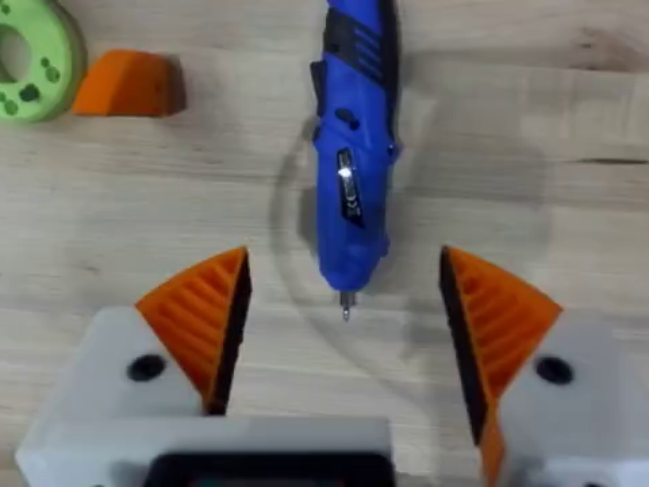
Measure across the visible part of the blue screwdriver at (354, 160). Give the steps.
True size ≈ 4.9 cm
Endpoints: (318, 160), (395, 160)
Size in pixels = 395 − 318 = 77 px
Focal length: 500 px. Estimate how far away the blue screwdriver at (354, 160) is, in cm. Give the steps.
Distance from the camera = focal length × true size ÷ size in pixels = 500 × 4.9 ÷ 77 = 31.8 cm
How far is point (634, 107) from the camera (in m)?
0.329
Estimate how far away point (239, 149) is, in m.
0.352
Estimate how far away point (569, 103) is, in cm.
33.1
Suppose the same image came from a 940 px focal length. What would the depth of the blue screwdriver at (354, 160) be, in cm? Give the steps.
Distance from the camera = focal length × true size ÷ size in pixels = 940 × 4.9 ÷ 77 = 59.8 cm
